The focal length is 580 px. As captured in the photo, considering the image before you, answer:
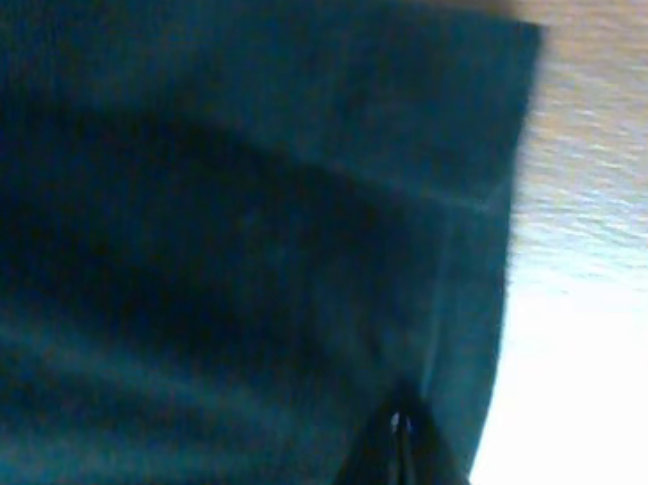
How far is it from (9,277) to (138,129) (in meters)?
0.03

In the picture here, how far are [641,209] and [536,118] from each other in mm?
23

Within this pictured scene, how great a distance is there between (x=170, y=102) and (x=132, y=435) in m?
0.05

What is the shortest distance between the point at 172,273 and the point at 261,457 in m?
0.03

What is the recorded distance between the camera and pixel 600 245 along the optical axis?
8.7cm

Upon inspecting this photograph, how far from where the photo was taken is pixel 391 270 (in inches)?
3.28

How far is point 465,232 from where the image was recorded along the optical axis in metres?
0.08

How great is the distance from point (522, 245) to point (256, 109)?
4.4 cm

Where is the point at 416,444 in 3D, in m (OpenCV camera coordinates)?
(0.013, 0.028, 0.078)

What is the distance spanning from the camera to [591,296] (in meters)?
0.09

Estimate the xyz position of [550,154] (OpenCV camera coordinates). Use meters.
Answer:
(0.034, -0.013, 0.084)

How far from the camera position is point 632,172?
0.278 ft

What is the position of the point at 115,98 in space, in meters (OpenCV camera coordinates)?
(-0.028, -0.019, 0.081)

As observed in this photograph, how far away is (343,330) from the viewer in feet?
0.28

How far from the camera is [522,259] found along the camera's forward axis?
8.6 centimetres

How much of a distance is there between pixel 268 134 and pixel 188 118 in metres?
0.01

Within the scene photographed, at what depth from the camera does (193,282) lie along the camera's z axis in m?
0.09

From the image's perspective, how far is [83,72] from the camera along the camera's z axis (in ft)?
0.27
